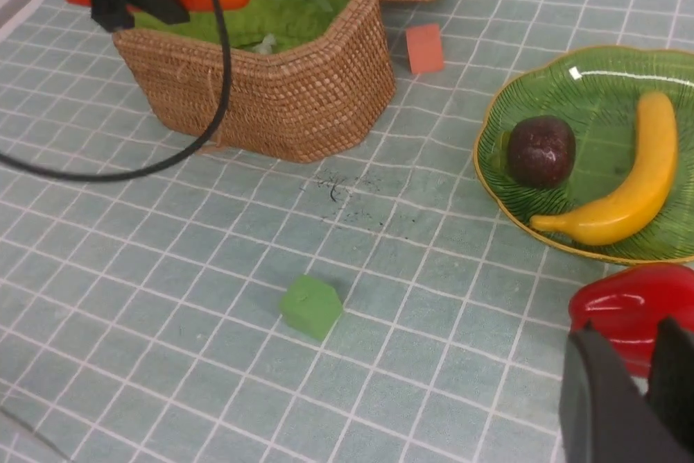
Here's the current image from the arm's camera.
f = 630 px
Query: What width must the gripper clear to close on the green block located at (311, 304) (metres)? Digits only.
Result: 0.049
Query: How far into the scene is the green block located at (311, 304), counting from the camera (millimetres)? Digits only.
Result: 498
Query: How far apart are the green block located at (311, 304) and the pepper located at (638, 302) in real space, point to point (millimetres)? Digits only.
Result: 240
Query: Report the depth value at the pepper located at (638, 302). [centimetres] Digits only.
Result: 41.4
